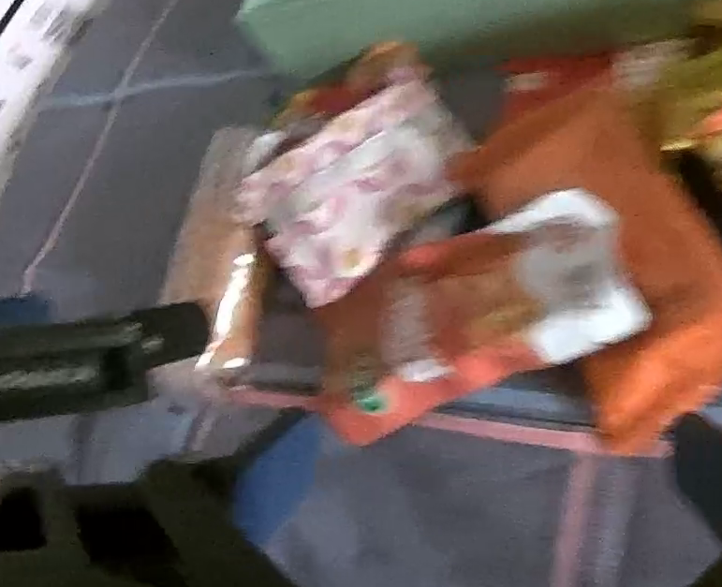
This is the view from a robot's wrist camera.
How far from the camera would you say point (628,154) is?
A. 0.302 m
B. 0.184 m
B
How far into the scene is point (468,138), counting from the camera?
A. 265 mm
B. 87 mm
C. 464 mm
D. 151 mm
A
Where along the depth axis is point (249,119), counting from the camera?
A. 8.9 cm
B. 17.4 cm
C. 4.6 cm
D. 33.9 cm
D
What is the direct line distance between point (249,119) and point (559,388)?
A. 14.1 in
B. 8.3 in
B
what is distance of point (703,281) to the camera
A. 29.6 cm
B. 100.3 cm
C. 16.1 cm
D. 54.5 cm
C
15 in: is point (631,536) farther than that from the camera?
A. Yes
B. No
B
